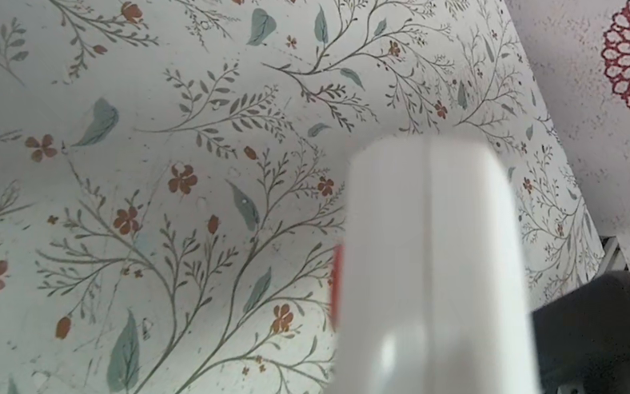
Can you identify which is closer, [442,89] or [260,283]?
[260,283]

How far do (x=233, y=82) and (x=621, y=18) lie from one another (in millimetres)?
564

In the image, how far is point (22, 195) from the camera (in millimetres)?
274

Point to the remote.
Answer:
(428,274)

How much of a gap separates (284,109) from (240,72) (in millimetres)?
38

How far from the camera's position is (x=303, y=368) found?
1.149 ft

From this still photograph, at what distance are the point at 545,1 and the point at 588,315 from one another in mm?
671

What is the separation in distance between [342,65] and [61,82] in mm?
204

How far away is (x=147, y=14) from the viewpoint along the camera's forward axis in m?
0.329

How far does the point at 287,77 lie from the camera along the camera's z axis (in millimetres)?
389

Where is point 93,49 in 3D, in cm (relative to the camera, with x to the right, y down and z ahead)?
(-11.3, -7.6, 30.6)

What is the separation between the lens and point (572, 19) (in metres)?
0.684

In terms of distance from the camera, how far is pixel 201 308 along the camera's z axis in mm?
317

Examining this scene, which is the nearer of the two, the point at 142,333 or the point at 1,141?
the point at 1,141

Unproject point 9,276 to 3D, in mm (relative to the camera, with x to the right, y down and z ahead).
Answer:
(-122, 27, 267)

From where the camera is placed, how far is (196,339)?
312 millimetres

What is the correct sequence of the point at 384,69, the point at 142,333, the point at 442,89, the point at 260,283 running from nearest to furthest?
the point at 142,333 < the point at 260,283 < the point at 384,69 < the point at 442,89

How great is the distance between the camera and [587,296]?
0.154 meters
